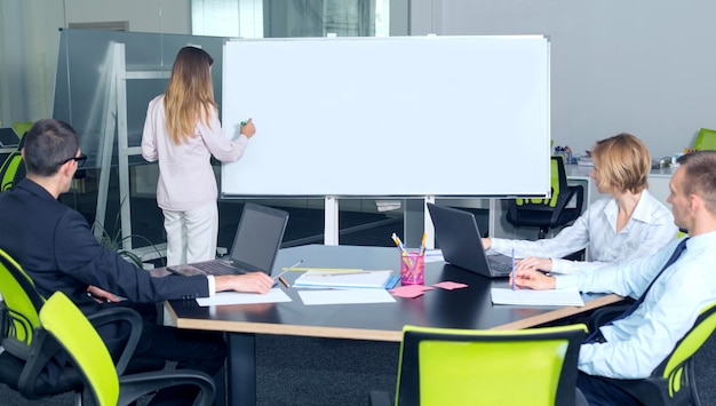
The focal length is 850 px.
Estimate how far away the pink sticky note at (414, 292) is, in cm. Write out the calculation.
Endpoints: (390, 290), (431, 289)
True size ≈ 13.8 cm
Size in the image = sqrt((431 - 390)^2 + (290 - 289)^2) = 41 px
Distance = focal length * true size / size in the image = 850 * 13.8 / 41 = 286.1 cm
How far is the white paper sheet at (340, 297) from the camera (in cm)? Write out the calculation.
Endpoints: (299, 297), (391, 295)
True size ≈ 30.2 cm
Size in the image = sqrt((391 - 299)^2 + (297 - 295)^2) = 92 px
Distance = focal length * true size / size in the image = 850 * 30.2 / 92 = 279.0 cm
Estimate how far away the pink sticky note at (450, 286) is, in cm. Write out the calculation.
Endpoints: (432, 286), (468, 286)
True size ≈ 12.2 cm
Size in the image = 468 - 432 = 36 px
Distance = focal length * true size / size in the image = 850 * 12.2 / 36 = 288.1 cm
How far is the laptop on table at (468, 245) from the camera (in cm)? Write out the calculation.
Endpoints: (428, 203), (493, 278)
True size ≈ 36.3 cm
Size in the image = sqrt((493 - 428)^2 + (278 - 203)^2) = 99 px
Distance = focal length * true size / size in the image = 850 * 36.3 / 99 = 311.7 cm
